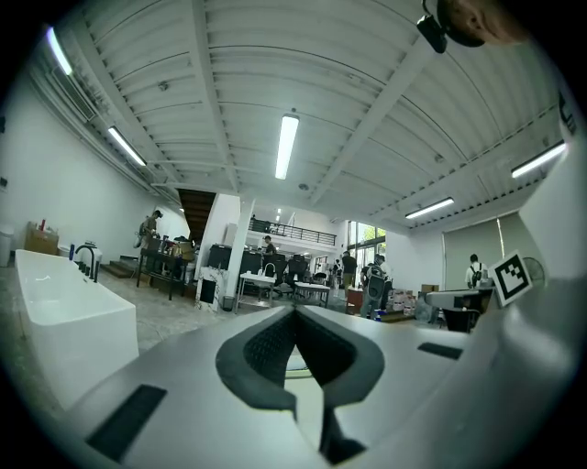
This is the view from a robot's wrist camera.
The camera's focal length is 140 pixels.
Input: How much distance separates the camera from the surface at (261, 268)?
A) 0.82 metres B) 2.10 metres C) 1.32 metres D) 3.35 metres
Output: D
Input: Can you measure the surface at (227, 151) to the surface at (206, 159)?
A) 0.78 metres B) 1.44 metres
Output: A
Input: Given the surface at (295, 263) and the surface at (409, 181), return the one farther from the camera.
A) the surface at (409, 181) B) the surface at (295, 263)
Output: B
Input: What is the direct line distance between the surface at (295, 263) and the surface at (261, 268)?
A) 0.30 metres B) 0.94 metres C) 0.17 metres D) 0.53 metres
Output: B
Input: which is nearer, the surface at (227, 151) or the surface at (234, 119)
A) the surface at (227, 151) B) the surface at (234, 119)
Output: B
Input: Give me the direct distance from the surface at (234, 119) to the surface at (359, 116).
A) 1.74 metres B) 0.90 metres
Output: A
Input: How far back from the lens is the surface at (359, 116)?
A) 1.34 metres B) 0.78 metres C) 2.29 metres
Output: A
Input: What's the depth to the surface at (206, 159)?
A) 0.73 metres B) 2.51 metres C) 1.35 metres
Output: B
